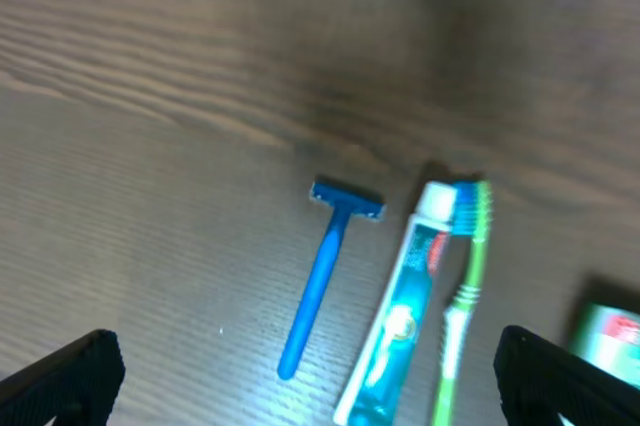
(1) If the packet at (633, 346) and the razor at (325, 281) are sorted by x with reverse=True, which ends up last, the packet at (633, 346) or the razor at (325, 281)?
a. the razor
b. the packet
Solution: a. the razor
(2) With y measured downward from the top of the image, whose center has the higher y number, the packet at (633, 346) or the razor at (325, 281)?
a. the razor
b. the packet
Solution: b. the packet
(3) Tap the packet at (633, 346) on its left side, camera view. Does the packet at (633, 346) end up closer or farther, relative to the razor at (325, 281)?
a. closer
b. farther
Solution: b. farther
